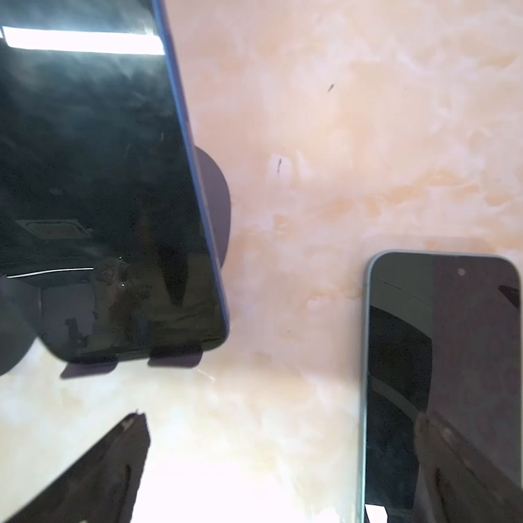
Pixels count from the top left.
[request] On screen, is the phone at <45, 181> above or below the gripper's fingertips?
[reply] The phone at <45, 181> appears above the gripper's fingertips in the photo.
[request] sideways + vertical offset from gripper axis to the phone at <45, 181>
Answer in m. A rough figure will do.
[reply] You'd move 0.06m left and 0.07m up.
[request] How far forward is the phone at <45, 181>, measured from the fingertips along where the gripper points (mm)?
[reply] Roughly 17mm.
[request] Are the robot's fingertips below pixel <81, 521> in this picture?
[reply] No.
